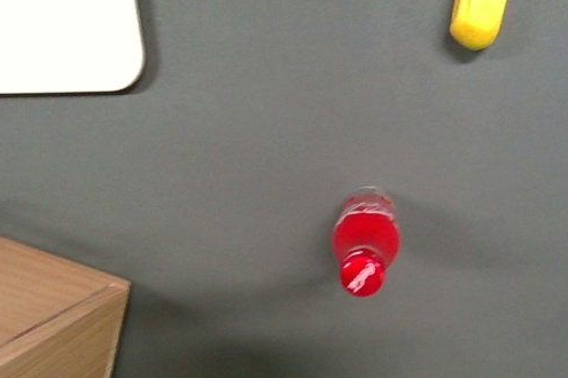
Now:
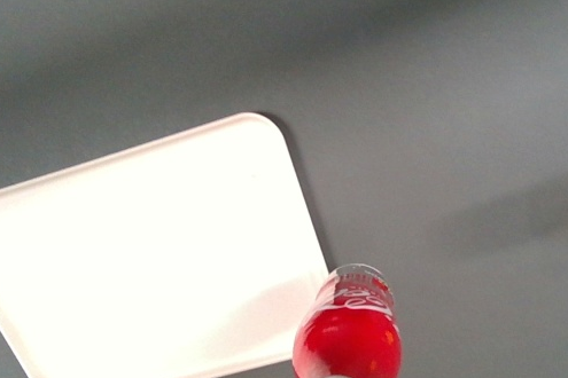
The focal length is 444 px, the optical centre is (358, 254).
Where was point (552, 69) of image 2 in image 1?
out of view
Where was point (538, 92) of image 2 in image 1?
out of view
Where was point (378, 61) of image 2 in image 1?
out of view
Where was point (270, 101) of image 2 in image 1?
out of view
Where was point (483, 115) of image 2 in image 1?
out of view
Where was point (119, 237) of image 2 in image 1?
out of view
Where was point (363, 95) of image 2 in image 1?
out of view
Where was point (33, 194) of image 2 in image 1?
out of view
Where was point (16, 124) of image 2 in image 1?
out of view
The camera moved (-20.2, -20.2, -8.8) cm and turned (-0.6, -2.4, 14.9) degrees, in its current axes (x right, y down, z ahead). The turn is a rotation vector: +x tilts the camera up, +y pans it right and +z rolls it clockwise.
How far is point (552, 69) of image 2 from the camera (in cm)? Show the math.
Match in image 1: out of view, so can't triangulate
Depth ≈ 42.2 cm
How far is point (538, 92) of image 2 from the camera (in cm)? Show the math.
Match in image 1: out of view, so can't triangulate
Depth ≈ 42.8 cm
